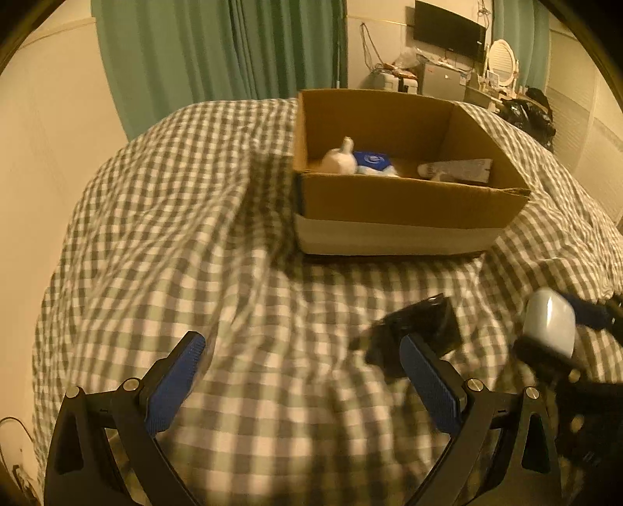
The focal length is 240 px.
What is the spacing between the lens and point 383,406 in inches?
5.13

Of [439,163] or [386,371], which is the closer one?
[386,371]

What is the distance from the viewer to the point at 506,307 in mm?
174

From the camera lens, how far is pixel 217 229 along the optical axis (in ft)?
0.62

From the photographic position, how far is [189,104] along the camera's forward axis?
93.0 cm

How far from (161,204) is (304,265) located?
0.593ft

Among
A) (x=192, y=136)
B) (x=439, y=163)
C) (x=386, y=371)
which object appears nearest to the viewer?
(x=386, y=371)

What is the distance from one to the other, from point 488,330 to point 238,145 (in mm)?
368

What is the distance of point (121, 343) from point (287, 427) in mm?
104

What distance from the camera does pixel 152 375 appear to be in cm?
6.8

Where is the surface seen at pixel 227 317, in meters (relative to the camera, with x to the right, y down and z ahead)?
(-0.044, 0.029, 0.133)

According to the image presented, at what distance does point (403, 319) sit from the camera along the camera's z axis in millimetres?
159

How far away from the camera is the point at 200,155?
0.28 m

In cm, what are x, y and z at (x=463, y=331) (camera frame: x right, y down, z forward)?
(14.8, 5.9, 17.8)

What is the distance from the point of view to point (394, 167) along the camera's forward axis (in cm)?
29.5

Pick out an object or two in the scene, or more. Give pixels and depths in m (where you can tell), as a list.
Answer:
- dark glossy case (424,331)
- blue-and-white pack (375,161): 0.270 m
- white earbud case (550,325)
- cardboard box (405,206): 0.156 m
- bed (155,233): 0.204 m
- tube (455,169): 0.223 m

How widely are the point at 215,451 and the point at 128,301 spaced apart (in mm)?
111

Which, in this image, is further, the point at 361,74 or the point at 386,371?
the point at 361,74
